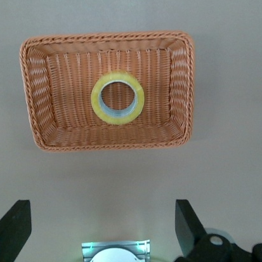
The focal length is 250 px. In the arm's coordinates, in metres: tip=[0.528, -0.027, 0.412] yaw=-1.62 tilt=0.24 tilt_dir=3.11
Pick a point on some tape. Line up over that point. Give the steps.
Tape: at (117, 117)
Spot straight below the gripper: (113, 80)
Offset right in the image ≈ 0.007 m
Offset up in the image ≈ -0.068 m
Image right, in the arm's axes = (cos(yaw), sin(yaw)) = (cos(-1.62), sin(-1.62)) = (-0.049, -0.999)
Image up, in the arm's axes = (-sin(yaw), cos(yaw)) = (0.999, -0.049)
Move = offset right · image right + offset up · image up = 0.007 · (-0.049, -0.999) + (-0.068) · (0.999, -0.049) = (-0.068, -0.004) m
New position = tip + move = (0.528, -0.027) + (-0.068, -0.004) = (0.460, -0.031) m
Distance to move = √((-0.068)² + (-0.004)²) = 0.068 m
Lined up already (within 0.02 m)? 0.068 ≥ 0.02, so no
